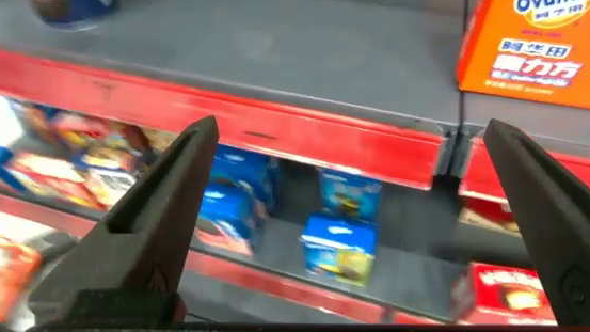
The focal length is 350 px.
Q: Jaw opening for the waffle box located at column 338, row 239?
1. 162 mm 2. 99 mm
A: 2.
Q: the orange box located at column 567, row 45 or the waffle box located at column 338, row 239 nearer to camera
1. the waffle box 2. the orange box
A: 2.
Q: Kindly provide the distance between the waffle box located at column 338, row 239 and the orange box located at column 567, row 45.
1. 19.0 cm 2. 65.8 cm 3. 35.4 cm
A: 3.
